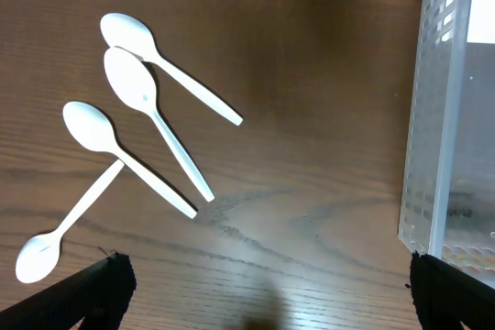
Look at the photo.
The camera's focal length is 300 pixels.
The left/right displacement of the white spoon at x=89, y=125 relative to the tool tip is 17.4 cm left.
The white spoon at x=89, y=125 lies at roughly 28.8 cm from the camera.
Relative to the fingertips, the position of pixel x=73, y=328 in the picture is lower.
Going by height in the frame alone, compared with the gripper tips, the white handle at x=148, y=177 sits higher.
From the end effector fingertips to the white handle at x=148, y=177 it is 22.8 cm.
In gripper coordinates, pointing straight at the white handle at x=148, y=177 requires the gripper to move down.
